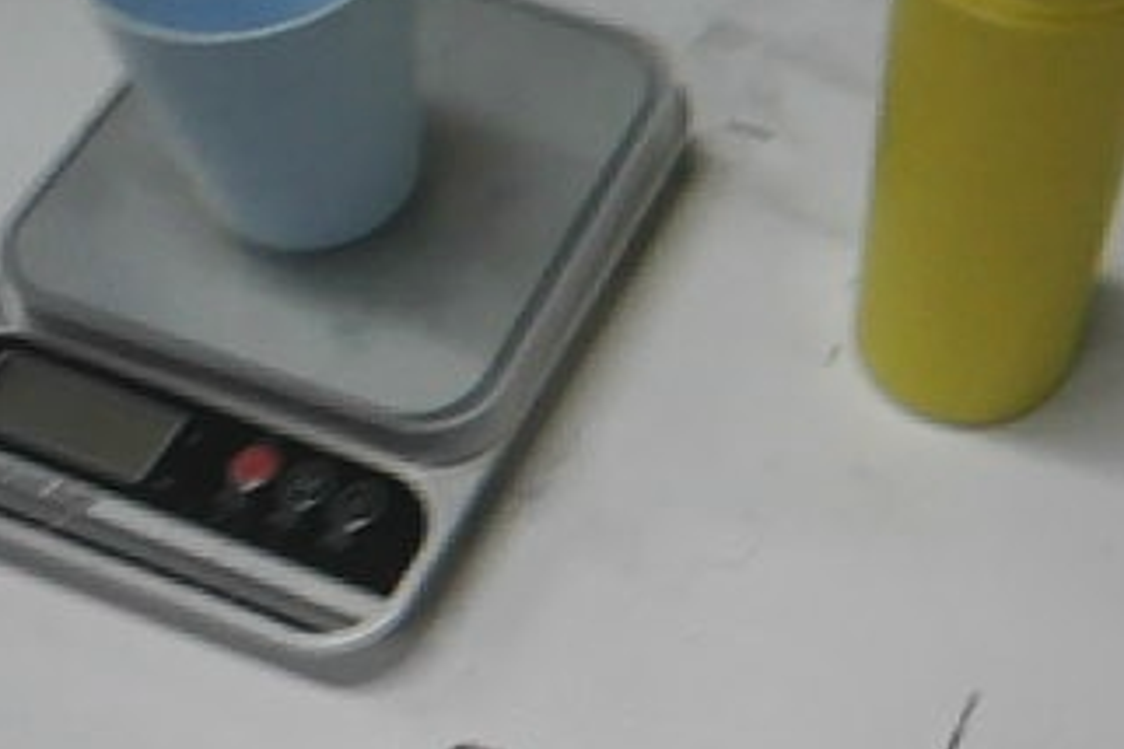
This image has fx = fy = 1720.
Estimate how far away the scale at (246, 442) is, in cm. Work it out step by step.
Physical size ≈ 14.7 cm
Edge pixels: (62, 154), (530, 422)
Size in pixels = √((530 - 62)² + (422 - 154)²) = 539 px
Depth = focal length × physical size / size in pixels = 1720 × 14.7 / 539 = 46.9 cm
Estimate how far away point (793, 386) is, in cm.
48.2
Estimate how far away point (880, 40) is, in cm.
55.3
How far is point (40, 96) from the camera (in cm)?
52.5
